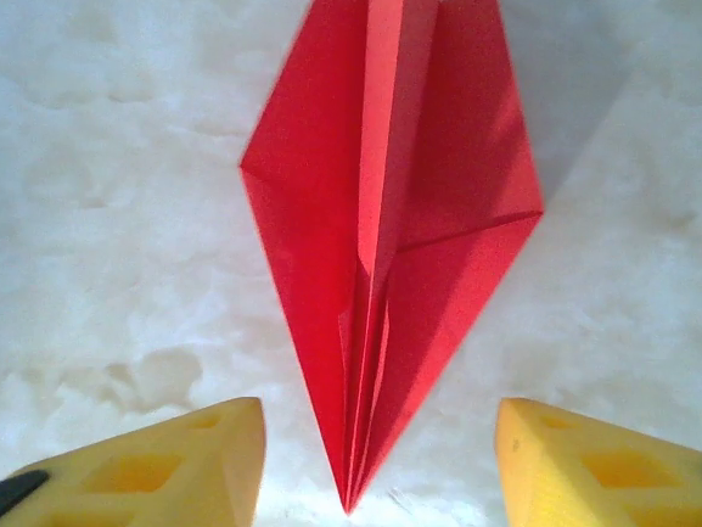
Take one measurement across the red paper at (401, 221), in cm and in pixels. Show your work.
True size ≈ 10.0 cm
Edges: (265, 252), (539, 190)
Apparent size = √((539 − 265)² + (252 − 190)²) = 281 px
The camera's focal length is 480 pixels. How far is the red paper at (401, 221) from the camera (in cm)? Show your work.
Distance from the camera = focal length × true size ÷ apparent size = 480 × 10.0 ÷ 281 = 17.1 cm
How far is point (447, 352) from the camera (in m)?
0.182
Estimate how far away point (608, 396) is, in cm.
19.0
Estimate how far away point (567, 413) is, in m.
0.083
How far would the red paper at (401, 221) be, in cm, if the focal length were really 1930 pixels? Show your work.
Distance from the camera = focal length × true size ÷ apparent size = 1930 × 10.0 ÷ 281 = 68.7 cm
